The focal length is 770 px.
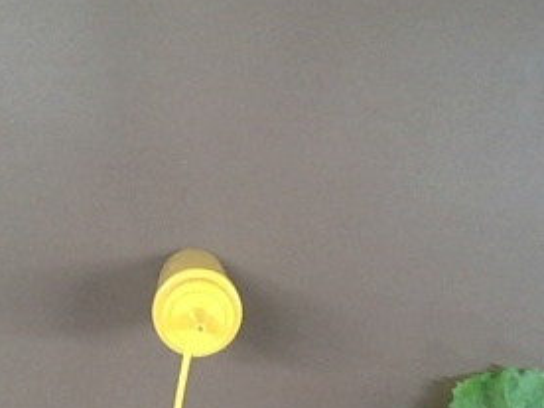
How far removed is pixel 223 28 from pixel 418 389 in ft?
0.96

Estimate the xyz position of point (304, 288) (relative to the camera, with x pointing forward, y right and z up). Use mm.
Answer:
(549, 23, -61)

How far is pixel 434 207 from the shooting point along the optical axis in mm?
556

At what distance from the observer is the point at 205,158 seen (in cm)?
53.8

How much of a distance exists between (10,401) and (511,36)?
43.9 cm

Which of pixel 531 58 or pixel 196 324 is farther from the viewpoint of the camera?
pixel 531 58

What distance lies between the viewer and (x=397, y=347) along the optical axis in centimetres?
55.7

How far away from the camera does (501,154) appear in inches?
22.04

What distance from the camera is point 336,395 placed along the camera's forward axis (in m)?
0.55

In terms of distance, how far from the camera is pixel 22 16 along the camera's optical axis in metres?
0.52

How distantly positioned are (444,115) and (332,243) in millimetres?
119

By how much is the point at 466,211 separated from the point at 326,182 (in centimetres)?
10.3

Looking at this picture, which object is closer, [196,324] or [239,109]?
[196,324]

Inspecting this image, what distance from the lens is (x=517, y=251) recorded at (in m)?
0.56

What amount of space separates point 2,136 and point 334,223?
240 mm

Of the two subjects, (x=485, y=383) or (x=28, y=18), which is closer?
(x=28, y=18)

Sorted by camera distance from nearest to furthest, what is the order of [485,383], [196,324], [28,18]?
1. [196,324]
2. [28,18]
3. [485,383]

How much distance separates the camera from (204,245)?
54.0cm

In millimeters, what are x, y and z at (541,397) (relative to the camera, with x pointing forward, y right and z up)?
(559, 195, -141)

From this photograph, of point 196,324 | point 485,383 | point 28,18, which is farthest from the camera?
point 485,383

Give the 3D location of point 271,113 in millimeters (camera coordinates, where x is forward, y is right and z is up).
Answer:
(542, -2, 62)

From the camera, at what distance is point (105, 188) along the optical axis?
0.53 meters

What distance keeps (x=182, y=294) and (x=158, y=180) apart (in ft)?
0.52
